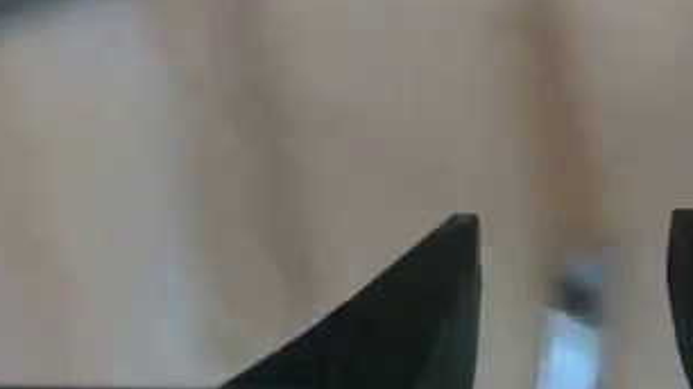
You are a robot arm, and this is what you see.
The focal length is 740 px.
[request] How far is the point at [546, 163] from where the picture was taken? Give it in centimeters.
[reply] 13 centimeters
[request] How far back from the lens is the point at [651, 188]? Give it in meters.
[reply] 0.13 meters
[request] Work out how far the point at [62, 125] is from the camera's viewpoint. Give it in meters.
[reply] 0.14 meters
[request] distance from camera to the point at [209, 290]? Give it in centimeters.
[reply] 15 centimeters
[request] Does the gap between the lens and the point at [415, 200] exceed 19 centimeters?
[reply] no
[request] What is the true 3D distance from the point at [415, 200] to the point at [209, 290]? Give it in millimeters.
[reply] 42 millimeters
